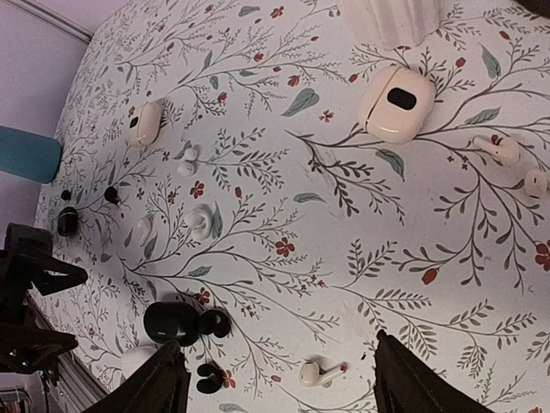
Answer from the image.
Question: Reading the objects left to right like words in a sentence, does the black earbud located at <212, 322> come before or after the white earbud located at <312, 378>?
1. after 2. before
Answer: 2

Question: Shove the black earbud located at <212, 322> toward the white earbud located at <312, 378>: does it go right or left in this picture?
1. right 2. left
Answer: 1

